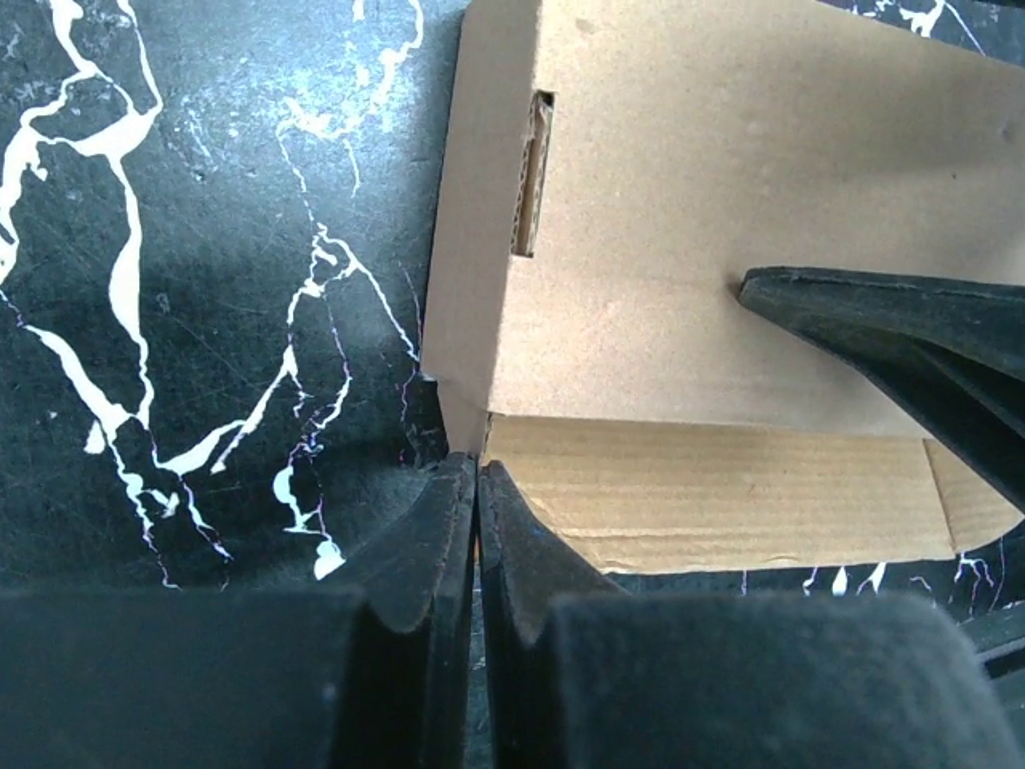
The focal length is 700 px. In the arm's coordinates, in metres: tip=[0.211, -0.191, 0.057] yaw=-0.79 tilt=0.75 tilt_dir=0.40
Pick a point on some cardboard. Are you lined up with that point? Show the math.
Cardboard: pixel (694, 140)
Spot straight below the gripper: (427, 429)
Offset right in the picture ≈ 0.041 m
Offset up in the picture ≈ 0.069 m
Picture right, in the arm's axes = (cos(yaw), sin(yaw)) = (cos(-0.79), sin(-0.79)) = (0.704, -0.710)
Picture up, in the arm's axes = (-sin(yaw), cos(yaw)) = (0.710, 0.704)
Move = offset right · picture right + offset up · picture up = 0.041 · (0.704, -0.710) + 0.069 · (0.710, 0.704) = (0.078, 0.019) m
Goal = tip + move = (0.211, -0.191) + (0.078, 0.019) = (0.289, -0.172) m
Length of the move = √(0.078² + 0.019²) = 0.080 m
Lined up (within 0.02 m)? 0.080 ≥ 0.02, so no
